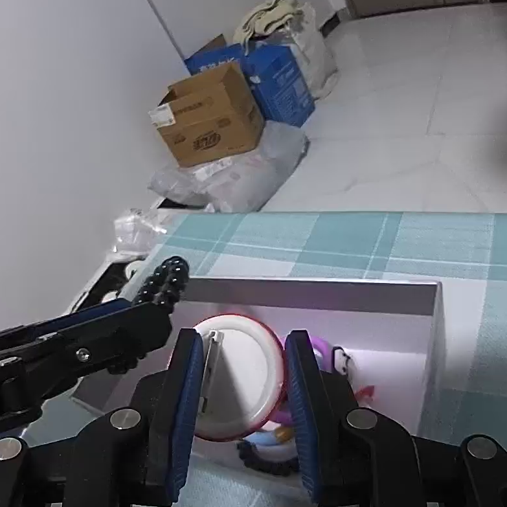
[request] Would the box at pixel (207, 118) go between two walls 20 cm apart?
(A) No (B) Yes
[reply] (A)
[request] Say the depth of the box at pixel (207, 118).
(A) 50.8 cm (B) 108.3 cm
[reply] (B)
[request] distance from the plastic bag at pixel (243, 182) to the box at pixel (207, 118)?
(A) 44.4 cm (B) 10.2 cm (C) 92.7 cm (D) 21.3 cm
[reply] (D)
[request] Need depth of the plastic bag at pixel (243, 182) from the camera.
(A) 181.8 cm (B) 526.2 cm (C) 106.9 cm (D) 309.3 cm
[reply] (C)
